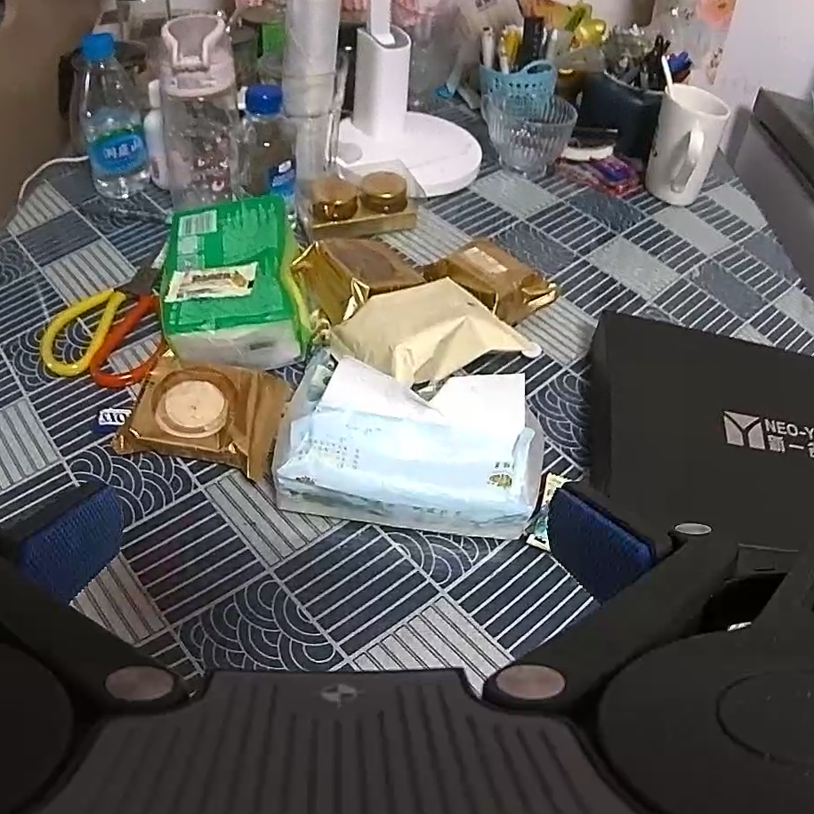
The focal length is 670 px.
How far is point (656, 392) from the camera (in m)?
0.44
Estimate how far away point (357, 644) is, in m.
0.35
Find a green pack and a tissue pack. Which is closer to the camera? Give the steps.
Green pack: at (229, 282), depth ≈ 47.6 cm
Tissue pack: at (404, 456), depth ≈ 37.4 cm
Depths: 37.4 < 47.6
Answer: tissue pack
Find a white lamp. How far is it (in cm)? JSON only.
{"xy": [383, 70], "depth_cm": 66.7}
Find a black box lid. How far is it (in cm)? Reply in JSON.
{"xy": [761, 428], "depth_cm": 41.2}
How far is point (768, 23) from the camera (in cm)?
79.6
